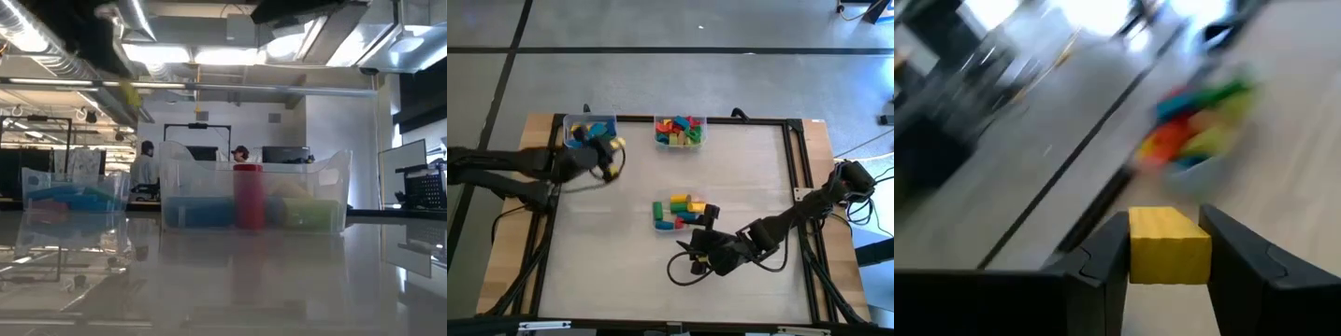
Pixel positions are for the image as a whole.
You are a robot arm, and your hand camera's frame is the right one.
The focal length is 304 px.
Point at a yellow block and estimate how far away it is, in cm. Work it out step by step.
Location: (1169, 244)
Opposite edges: (1131, 245), (1211, 245)
Size in the image = 1211 - 1131 = 80 px
Physical size: about 2.3 cm
Depth = focal length * physical size / size in the image = 304 * 2.3 / 80 = 8.7 cm
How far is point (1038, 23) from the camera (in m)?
3.499
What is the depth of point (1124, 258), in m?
0.077
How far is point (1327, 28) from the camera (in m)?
0.483
